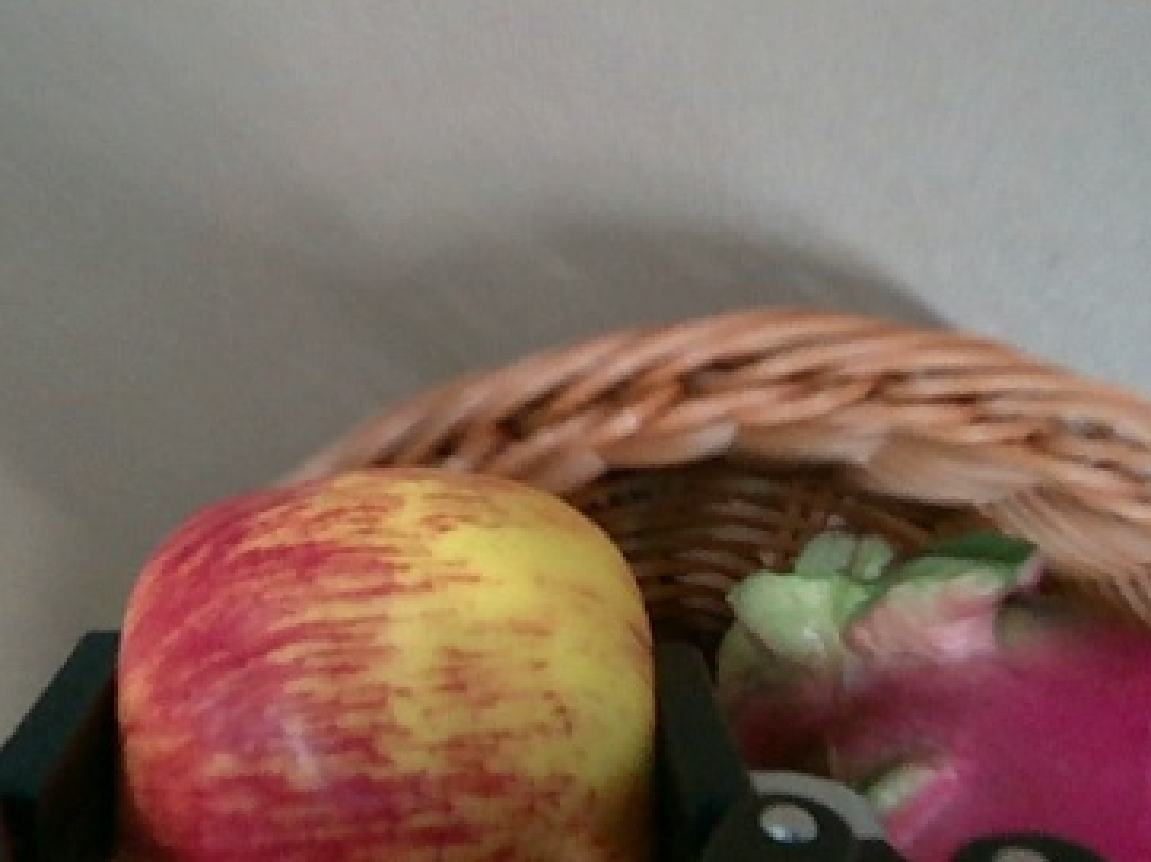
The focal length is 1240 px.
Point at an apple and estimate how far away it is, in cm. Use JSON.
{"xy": [386, 742], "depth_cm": 11.6}
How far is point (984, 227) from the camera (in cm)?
24.5
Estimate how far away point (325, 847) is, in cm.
11.5
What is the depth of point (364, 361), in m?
0.256
